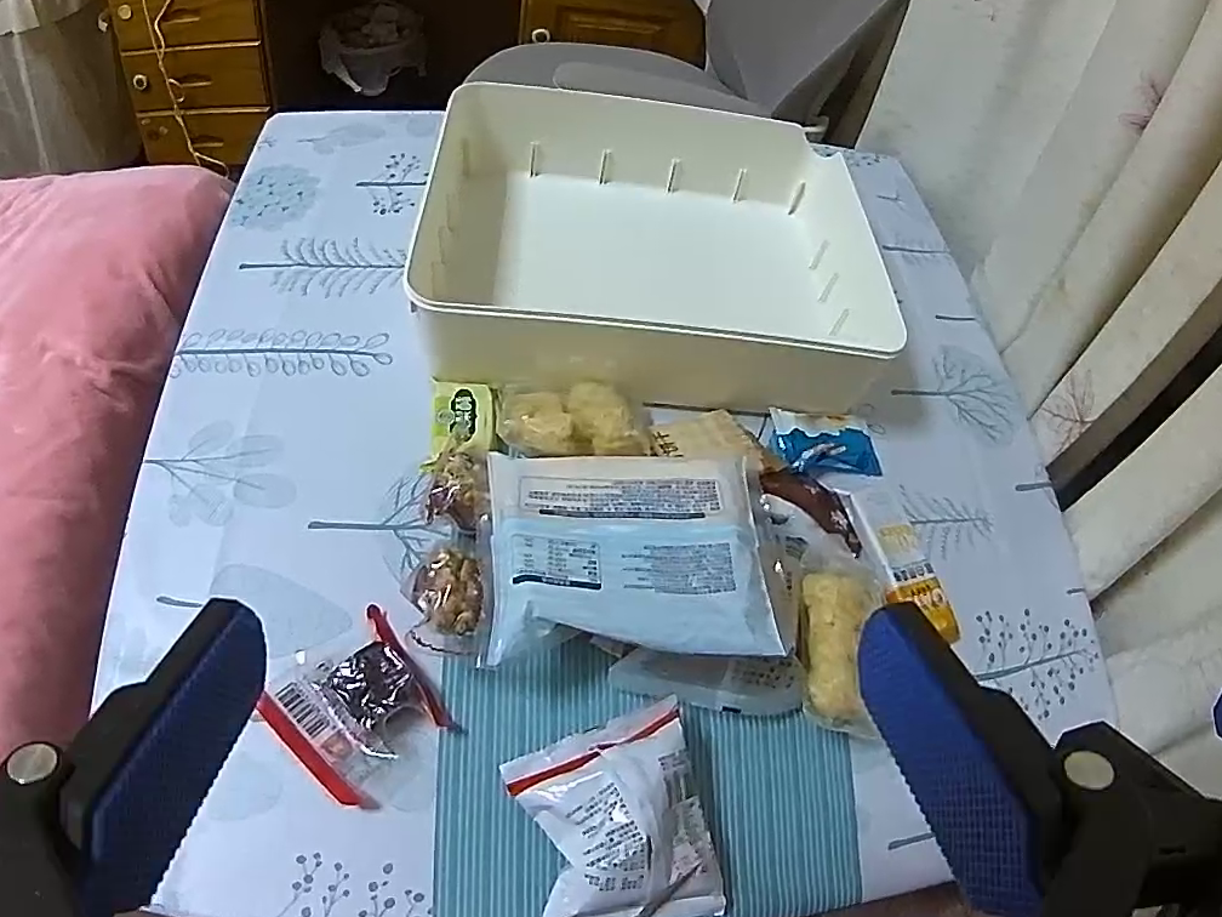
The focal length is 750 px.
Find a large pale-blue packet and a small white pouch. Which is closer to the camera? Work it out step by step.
Large pale-blue packet: at (632, 569), depth ~ 36.7 cm
Small white pouch: at (626, 818), depth ~ 30.0 cm
Comparison: 30.0 < 36.7
Answer: small white pouch
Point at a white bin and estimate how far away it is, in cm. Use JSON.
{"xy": [656, 339], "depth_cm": 42.8}
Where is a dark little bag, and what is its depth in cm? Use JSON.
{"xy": [365, 696], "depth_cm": 37.1}
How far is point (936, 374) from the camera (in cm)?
55.6
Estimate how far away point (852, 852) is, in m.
0.347
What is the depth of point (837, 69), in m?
0.732
